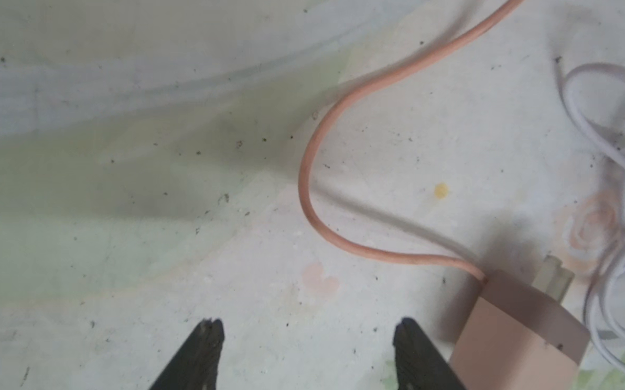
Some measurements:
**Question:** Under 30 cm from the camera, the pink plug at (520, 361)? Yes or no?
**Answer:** Yes.

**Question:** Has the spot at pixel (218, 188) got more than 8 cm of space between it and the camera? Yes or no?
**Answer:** Yes.

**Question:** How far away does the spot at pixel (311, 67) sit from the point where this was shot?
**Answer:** Approximately 11.7 cm.

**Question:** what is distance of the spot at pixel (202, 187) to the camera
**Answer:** It's 12.2 cm away.

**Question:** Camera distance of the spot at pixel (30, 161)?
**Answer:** Roughly 10.7 cm.

